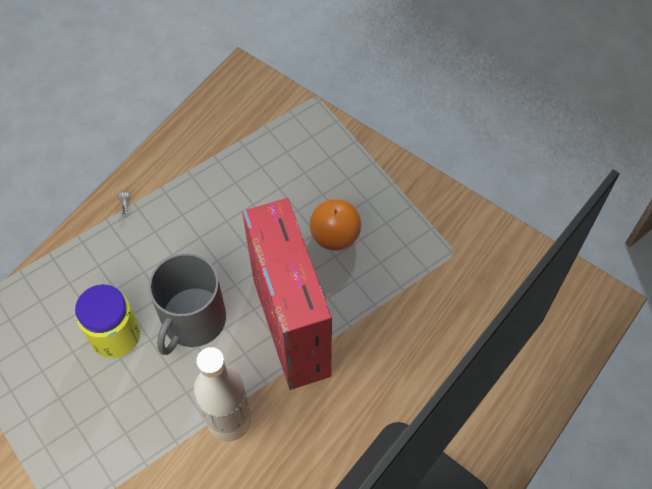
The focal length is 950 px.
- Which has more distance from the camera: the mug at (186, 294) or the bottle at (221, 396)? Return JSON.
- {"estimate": "mug"}
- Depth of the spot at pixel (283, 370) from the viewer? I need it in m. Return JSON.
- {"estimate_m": 1.30}
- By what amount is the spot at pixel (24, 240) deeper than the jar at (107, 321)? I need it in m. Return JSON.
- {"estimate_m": 0.90}
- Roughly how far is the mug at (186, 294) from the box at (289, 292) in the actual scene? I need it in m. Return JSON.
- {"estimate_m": 0.28}
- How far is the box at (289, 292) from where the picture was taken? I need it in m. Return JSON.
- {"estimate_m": 1.14}
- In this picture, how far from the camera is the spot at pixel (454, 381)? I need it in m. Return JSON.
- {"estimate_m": 0.80}
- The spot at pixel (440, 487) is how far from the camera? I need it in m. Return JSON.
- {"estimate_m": 1.23}
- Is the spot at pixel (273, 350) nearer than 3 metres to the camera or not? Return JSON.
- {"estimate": true}
